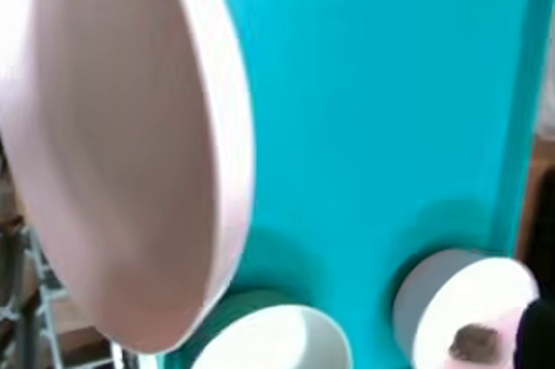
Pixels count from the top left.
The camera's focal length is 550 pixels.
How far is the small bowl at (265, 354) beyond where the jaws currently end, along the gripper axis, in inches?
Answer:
Projected onto the approach axis, the distance from the fingertips to the small bowl at (265, 354) comes to 8.6 in.
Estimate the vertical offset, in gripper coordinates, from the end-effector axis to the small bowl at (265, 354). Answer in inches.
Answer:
The TCP, moving up or down in gripper coordinates to center on the small bowl at (265, 354), needs to go 10.1 in down.
